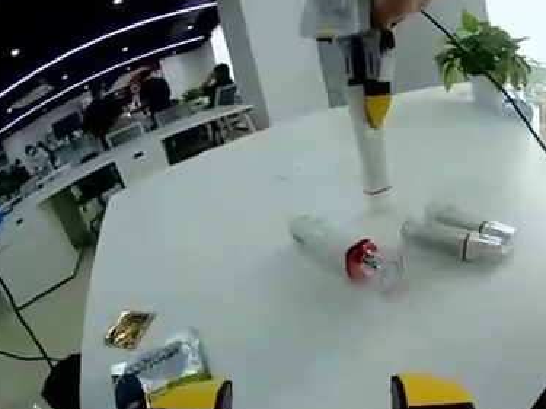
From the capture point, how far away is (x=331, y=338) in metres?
0.256

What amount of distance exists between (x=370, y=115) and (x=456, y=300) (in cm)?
23.9

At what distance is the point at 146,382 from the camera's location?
25.5 centimetres

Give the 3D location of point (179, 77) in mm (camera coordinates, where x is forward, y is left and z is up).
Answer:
(5369, 1815, 2445)

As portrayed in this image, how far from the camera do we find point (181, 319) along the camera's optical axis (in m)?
0.336

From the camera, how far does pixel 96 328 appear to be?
36.0 cm

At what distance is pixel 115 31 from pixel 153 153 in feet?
10.599

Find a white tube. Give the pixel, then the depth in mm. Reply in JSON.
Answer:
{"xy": [374, 168], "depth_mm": 403}

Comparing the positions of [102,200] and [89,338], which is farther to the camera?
[102,200]

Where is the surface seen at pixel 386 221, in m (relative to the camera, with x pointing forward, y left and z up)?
(0.402, -0.155, -0.022)

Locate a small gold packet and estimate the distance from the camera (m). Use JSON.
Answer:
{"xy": [128, 328], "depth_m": 0.344}

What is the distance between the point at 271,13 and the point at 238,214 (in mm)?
2636

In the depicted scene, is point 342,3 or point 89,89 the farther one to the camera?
point 89,89

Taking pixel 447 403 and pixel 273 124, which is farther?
pixel 273 124

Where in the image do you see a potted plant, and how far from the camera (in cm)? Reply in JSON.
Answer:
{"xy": [482, 50], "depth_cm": 81.0}

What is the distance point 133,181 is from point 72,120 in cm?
352.5

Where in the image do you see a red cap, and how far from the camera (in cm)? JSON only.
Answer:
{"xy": [355, 258], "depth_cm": 30.7}

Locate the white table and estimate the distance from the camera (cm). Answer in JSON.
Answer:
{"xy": [264, 192], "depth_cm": 60.6}

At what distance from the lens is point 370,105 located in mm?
352

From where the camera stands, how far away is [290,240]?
16.68 inches

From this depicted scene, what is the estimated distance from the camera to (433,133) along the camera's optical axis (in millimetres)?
717

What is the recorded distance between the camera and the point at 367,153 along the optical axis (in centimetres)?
39.7
